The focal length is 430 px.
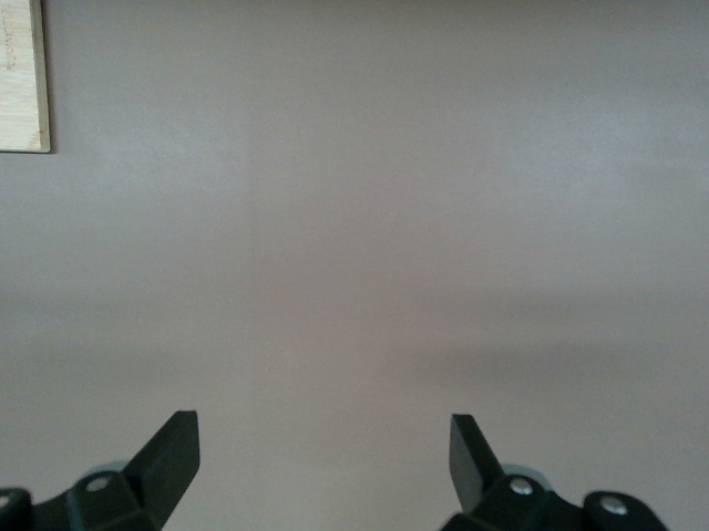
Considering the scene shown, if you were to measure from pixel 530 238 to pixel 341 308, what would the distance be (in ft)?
0.826

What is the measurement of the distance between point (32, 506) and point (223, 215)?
0.446 meters

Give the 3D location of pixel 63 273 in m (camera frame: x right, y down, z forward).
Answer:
(-0.367, 0.008, 0.531)

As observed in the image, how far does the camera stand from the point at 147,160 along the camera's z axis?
20.23 inches

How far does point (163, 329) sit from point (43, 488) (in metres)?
0.281

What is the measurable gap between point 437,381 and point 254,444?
25.6 centimetres

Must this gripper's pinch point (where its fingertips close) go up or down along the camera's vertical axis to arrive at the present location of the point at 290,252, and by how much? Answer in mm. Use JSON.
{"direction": "up", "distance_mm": 78}

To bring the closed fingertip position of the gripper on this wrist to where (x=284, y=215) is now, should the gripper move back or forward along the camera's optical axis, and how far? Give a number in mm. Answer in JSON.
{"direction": "forward", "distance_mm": 362}

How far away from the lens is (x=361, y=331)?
21.58 inches

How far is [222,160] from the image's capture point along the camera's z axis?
51.6 centimetres

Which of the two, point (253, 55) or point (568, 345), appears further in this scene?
point (568, 345)

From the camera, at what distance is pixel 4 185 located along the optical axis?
0.515 metres

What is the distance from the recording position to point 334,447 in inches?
22.43

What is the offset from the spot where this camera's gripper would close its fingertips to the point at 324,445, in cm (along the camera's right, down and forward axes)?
(-3.4, 17.8, 40.6)

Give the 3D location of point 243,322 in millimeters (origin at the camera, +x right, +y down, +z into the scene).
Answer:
(-145, 70, 544)

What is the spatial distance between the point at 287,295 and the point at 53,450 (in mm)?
378

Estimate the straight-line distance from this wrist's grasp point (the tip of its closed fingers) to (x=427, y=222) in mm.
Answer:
396

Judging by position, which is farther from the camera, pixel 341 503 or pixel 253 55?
pixel 341 503

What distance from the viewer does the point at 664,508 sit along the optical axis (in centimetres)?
59.1

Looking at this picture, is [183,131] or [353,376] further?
[353,376]

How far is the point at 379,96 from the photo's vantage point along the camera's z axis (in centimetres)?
50.8

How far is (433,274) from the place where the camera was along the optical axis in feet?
1.770

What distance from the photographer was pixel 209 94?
504 millimetres

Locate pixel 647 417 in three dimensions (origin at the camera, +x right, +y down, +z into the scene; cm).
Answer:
(39.1, 20.3, 57.2)

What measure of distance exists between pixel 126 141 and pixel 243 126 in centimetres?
14.1

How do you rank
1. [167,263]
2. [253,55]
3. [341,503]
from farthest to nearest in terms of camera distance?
[341,503], [167,263], [253,55]

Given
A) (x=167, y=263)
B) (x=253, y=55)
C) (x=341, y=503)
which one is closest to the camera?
(x=253, y=55)
